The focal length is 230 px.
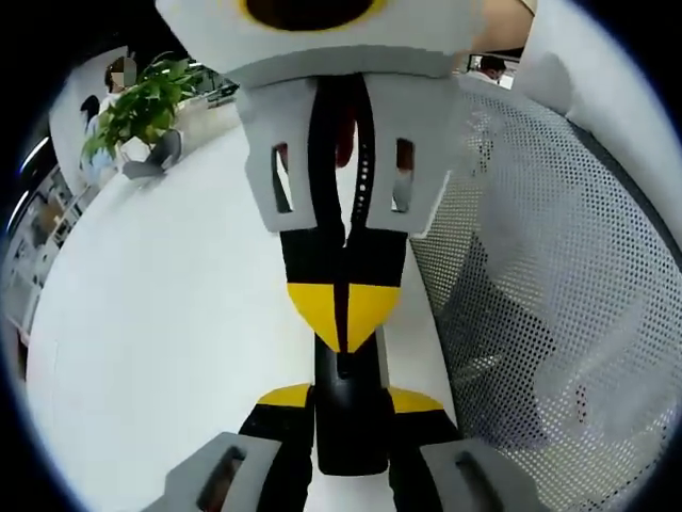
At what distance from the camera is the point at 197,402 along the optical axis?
117mm

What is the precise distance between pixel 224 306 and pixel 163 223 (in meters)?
0.201

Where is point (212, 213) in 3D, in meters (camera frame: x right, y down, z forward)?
(-0.173, -0.075, 0.232)

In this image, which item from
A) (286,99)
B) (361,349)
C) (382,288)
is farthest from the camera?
(361,349)

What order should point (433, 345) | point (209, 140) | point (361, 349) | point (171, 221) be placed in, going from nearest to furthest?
point (361, 349)
point (433, 345)
point (171, 221)
point (209, 140)

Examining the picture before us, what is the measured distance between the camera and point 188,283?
6.90 inches

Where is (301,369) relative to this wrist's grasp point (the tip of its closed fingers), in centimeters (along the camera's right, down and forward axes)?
(-3.2, 1.3, 1.5)

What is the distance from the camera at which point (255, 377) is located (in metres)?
0.134

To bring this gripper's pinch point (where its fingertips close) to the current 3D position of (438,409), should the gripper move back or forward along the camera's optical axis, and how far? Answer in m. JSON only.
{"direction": "back", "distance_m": 0.046}

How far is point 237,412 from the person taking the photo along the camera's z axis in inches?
4.65

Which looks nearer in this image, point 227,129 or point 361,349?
point 361,349

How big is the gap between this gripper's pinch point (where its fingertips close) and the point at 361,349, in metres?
0.011

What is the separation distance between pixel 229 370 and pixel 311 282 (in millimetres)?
103

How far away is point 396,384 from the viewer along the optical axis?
0.134 meters

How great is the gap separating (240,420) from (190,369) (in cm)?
5.9

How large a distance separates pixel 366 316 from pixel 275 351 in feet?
0.264

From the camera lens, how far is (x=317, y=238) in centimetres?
8.9

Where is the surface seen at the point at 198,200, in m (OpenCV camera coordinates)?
(-0.219, -0.106, 0.253)

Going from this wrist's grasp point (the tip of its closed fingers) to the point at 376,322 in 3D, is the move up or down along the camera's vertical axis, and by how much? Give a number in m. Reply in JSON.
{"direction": "up", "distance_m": 0.027}

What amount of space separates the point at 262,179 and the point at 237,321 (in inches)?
4.78

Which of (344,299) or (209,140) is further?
(209,140)

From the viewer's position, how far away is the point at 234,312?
0.530ft

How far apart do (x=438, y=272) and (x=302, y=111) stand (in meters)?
0.173

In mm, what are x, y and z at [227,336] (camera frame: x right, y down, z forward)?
(-96, 47, 150)

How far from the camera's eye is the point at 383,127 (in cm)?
6.3

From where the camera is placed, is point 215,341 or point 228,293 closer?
point 215,341

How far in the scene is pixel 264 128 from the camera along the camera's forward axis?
6.5cm
